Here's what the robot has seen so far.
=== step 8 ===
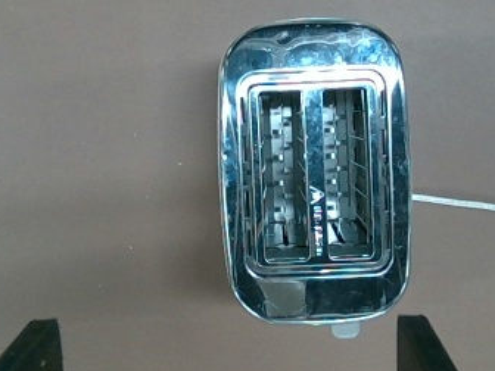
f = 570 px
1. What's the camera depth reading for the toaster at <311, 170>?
~461 millimeters
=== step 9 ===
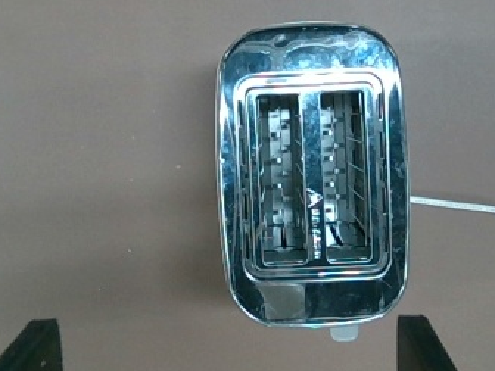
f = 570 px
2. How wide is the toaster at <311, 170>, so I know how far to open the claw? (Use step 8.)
~153 millimeters
